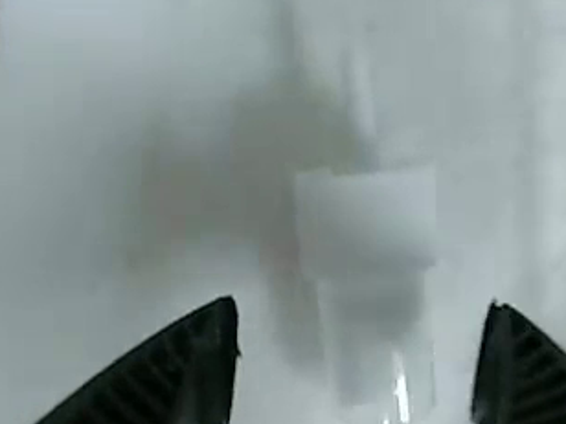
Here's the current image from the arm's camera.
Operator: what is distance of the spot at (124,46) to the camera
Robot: The z-distance from the camera to the spot at (124,46) is 0.148 m.
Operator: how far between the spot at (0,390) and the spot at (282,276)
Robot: The spot at (282,276) lies at a distance from the spot at (0,390) of about 0.052 m.
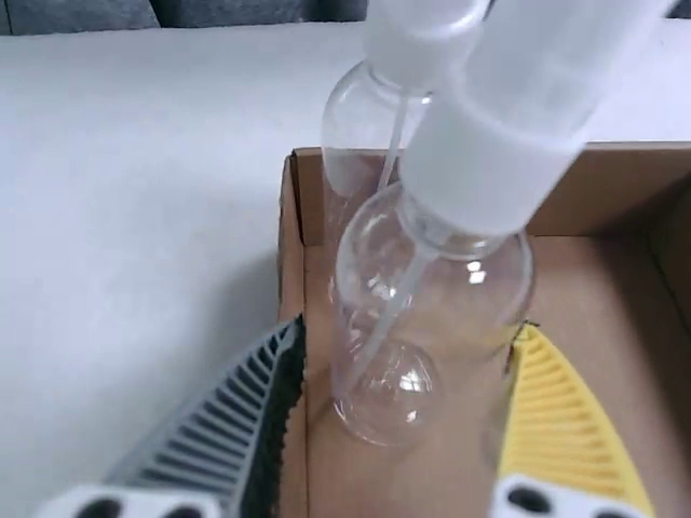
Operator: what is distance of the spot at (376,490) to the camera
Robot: The z-distance from the camera to the spot at (376,490) is 0.200 m.
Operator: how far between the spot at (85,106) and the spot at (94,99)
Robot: The spot at (94,99) lies at a distance from the spot at (85,106) of about 0.008 m.
